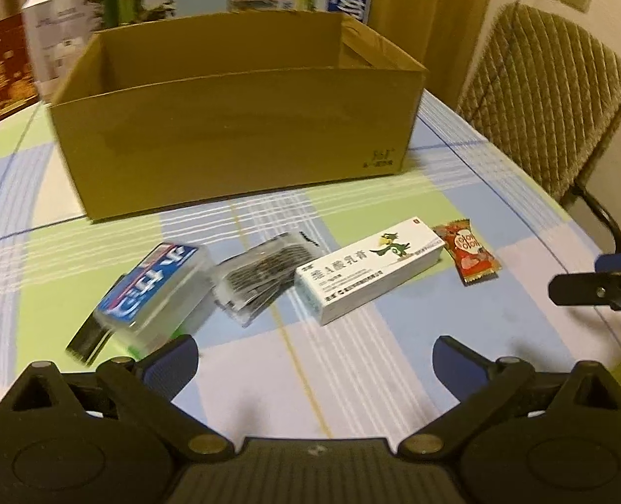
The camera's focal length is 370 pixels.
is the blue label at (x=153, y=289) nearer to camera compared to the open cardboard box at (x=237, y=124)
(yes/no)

yes

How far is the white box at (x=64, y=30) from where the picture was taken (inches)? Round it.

Looks like 15 inches.

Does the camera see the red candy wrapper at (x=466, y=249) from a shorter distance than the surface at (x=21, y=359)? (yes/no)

no

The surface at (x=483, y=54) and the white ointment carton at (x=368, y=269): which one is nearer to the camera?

It looks like the white ointment carton at (x=368, y=269) is nearer.

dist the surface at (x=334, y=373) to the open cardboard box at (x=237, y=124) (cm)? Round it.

Straight line: 21 centimeters.

